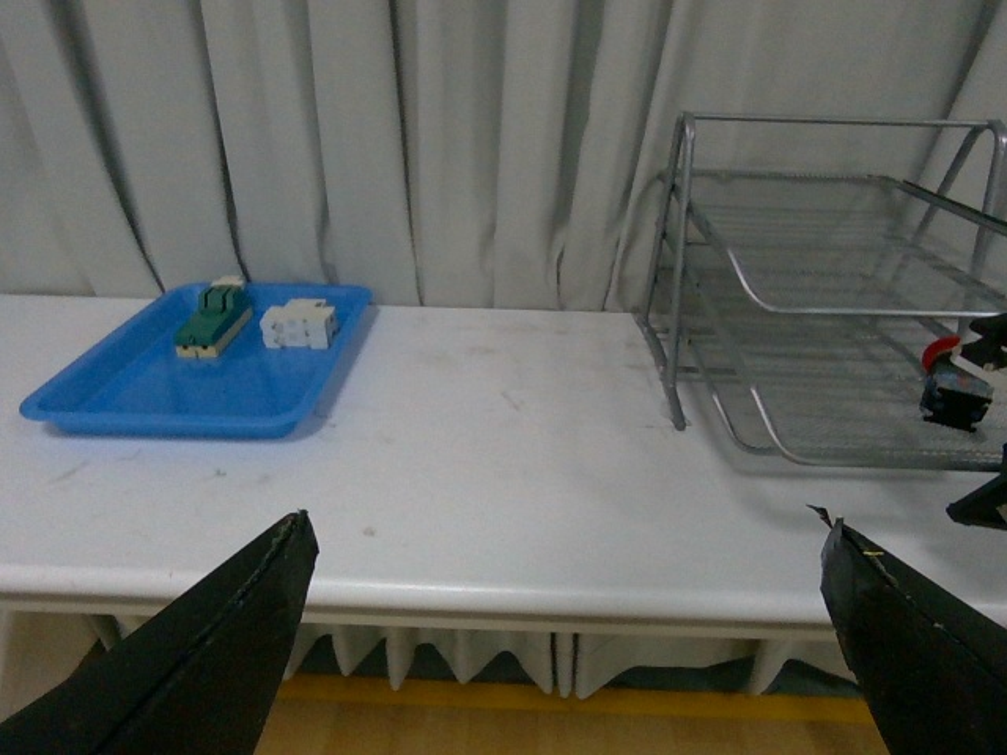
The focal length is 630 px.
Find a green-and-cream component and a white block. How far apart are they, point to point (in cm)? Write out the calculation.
Green-and-cream component: pixel (213, 315), depth ≈ 73.7 cm
White block: pixel (301, 326), depth ≈ 70.0 cm
Offset across the image ≈ 11.8 cm
Depth offset = 73.7 - 70.0 = 3.7 cm
Distance = sqrt(offset across the image^2 + depth offset^2) = sqrt(11.8^2 + 3.7^2) = 12.4 cm
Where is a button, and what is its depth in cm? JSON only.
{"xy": [947, 386], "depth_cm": 41.2}
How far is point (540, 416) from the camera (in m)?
0.601
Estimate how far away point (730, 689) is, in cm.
114.5
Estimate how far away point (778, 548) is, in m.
0.459
